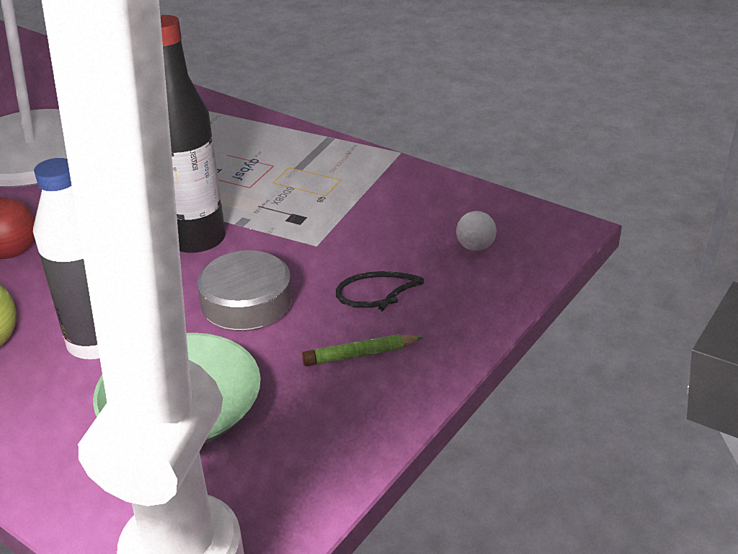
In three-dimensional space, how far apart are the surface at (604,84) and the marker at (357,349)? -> They're about 2.402 metres apart.
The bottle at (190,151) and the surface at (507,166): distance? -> Around 1.799 metres.
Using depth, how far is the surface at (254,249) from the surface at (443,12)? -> They're about 2.762 metres apart.
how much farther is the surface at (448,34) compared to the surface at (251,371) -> Looks like 2.566 metres.
